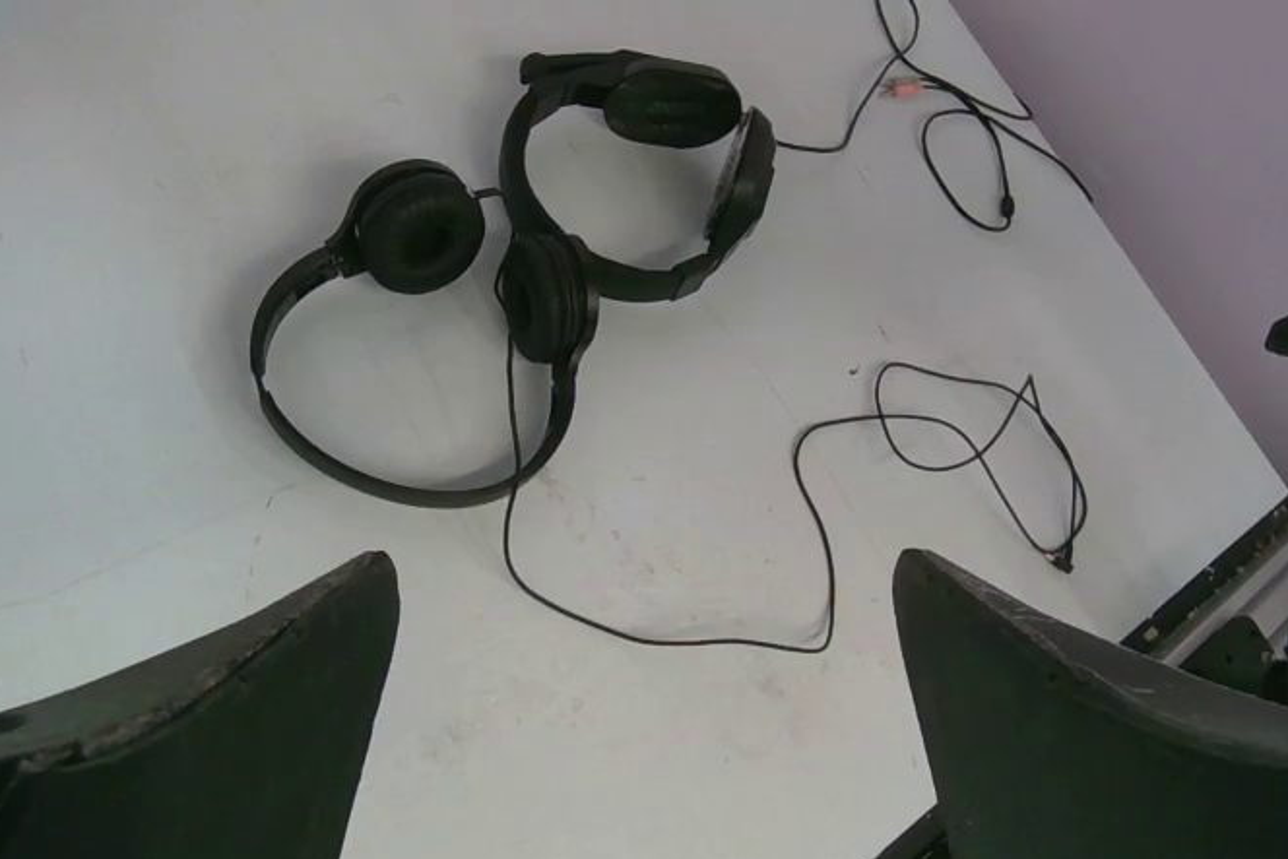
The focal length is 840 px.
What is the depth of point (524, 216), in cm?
47.9
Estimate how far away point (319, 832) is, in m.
0.112
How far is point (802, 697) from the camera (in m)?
0.469
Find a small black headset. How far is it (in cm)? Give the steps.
Location: (410, 231)
Edges: (396, 163), (593, 338)
Span in pixels = √((593 − 396)² + (338 − 163)²) = 264 px
Actual span ≈ 13.2 cm
Depth = focal length × actual span / span in pixels = 840 × 13.2 / 264 = 42.0 cm
